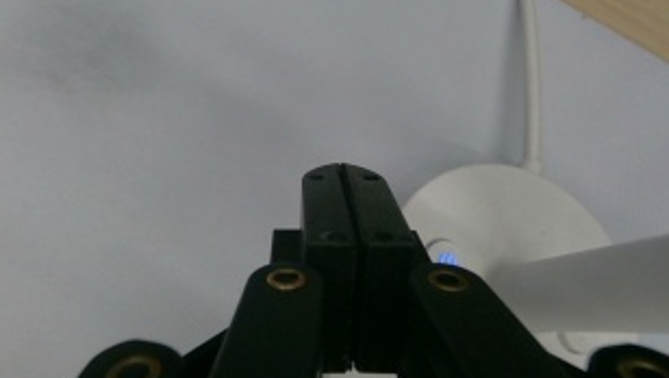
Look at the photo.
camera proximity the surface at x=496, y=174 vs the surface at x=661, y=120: the surface at x=496, y=174
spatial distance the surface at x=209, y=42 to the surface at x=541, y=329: 17.2 centimeters
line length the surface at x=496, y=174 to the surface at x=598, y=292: 6.3 centimeters
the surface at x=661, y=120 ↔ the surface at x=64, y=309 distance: 28.6 centimeters
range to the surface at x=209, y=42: 20.5 centimeters
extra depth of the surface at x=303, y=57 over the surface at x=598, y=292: 7.8 centimeters
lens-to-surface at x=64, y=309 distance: 16.3 centimeters
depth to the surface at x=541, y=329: 16.5 centimeters
